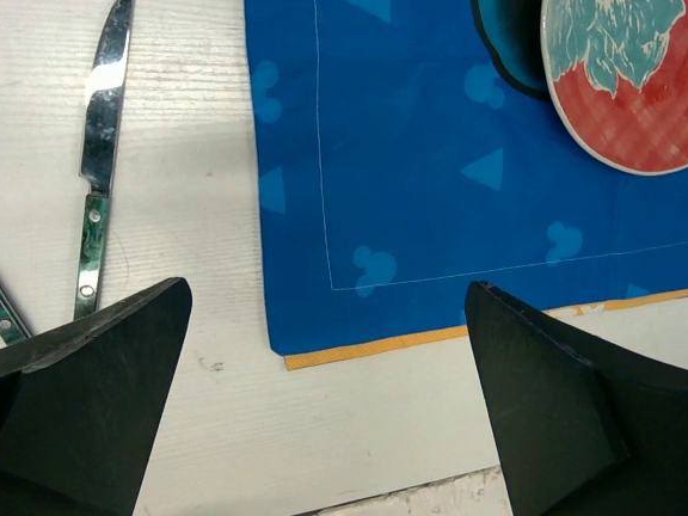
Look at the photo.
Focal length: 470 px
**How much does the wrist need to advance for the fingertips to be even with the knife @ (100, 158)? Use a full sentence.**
The along-axis distance from the fingertips to the knife @ (100, 158) works out to 12.0 cm.

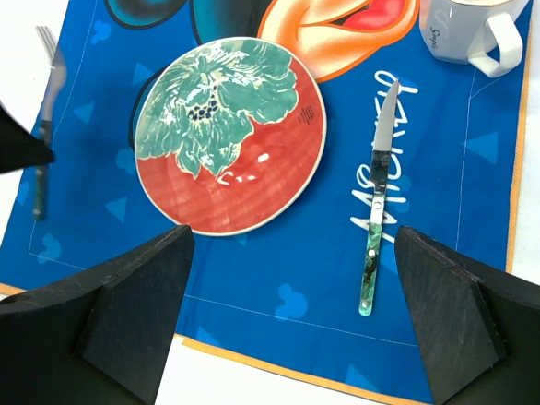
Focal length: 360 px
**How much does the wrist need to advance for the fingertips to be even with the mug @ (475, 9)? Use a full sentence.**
The along-axis distance from the fingertips to the mug @ (475, 9) works out to 18.2 cm.

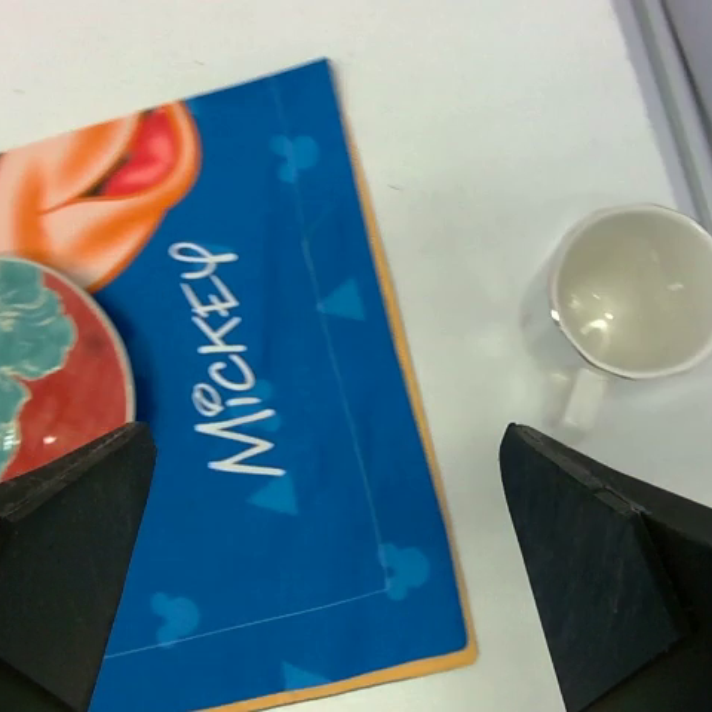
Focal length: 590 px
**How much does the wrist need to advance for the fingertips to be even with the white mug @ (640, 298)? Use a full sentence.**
The along-axis distance from the fingertips to the white mug @ (640, 298) works out to 14.5 cm.

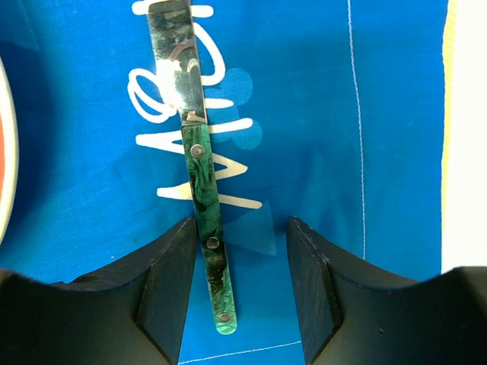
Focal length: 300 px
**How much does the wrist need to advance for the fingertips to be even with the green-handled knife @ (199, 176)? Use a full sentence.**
The along-axis distance from the fingertips to the green-handled knife @ (199, 176) works out to 0.9 cm.

